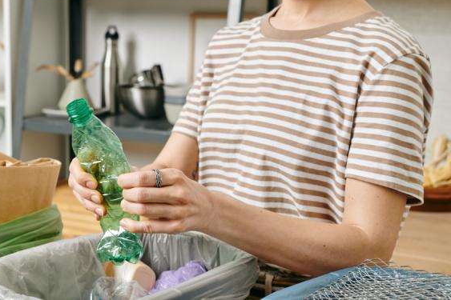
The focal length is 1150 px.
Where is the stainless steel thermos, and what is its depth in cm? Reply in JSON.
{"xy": [110, 71], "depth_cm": 325.7}
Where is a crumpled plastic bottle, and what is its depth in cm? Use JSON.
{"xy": [105, 172], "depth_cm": 160.7}
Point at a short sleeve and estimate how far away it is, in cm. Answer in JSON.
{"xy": [393, 127], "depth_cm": 169.3}
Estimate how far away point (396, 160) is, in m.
1.69
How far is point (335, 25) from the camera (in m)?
1.84
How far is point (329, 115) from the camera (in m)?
1.79
